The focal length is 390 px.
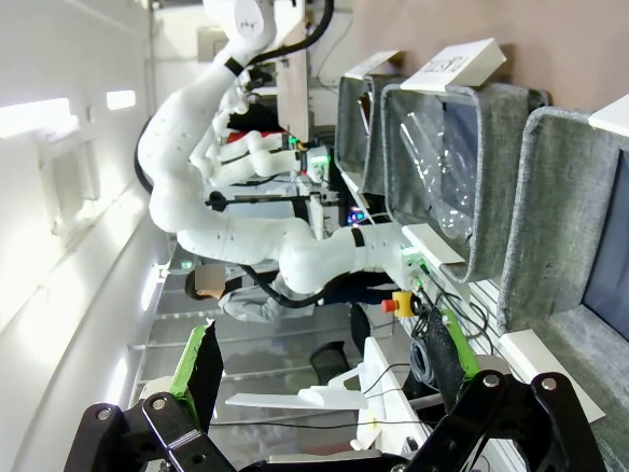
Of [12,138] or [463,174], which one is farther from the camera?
[12,138]

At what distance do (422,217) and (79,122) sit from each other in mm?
3234

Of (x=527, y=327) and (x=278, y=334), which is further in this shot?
(x=278, y=334)

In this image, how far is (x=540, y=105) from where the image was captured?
361mm

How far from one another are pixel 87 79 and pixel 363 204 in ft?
11.10

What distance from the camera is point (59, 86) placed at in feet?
8.13

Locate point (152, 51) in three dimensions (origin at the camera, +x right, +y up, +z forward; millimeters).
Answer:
(-2478, 2839, 5194)

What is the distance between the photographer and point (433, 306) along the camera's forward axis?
916mm

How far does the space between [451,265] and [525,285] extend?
13.8 centimetres

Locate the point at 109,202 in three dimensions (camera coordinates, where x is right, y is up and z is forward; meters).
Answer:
(-1.985, 0.329, 3.429)

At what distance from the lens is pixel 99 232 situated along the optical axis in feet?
10.22

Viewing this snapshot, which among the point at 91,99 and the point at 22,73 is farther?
the point at 91,99

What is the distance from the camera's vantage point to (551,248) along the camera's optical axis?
0.34m

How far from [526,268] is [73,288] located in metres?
3.02

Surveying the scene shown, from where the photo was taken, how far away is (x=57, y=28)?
234.2cm

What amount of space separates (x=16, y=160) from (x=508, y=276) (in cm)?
264.6

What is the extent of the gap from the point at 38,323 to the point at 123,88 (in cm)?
296.3

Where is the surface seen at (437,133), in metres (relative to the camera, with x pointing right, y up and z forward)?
(0.203, 0.169, 0.607)

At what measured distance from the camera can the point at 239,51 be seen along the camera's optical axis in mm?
636

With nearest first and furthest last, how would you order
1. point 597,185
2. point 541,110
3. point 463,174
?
point 541,110, point 597,185, point 463,174

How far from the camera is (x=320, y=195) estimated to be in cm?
229.6

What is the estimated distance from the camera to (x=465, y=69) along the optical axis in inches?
15.46

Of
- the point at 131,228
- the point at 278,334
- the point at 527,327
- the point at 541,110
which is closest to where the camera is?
the point at 541,110
